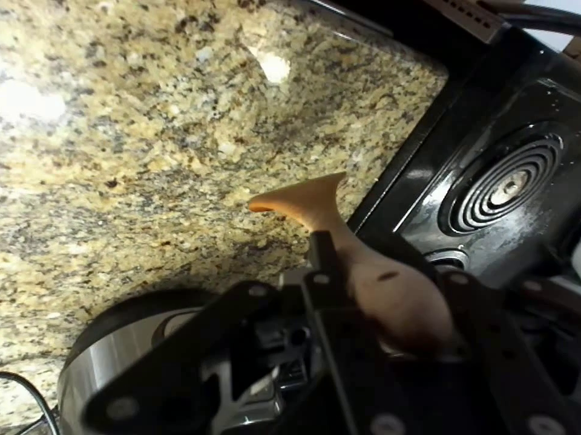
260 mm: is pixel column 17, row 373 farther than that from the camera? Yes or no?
Yes.
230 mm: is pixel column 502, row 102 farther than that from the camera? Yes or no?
Yes.
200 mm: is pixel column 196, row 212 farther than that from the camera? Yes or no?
Yes.
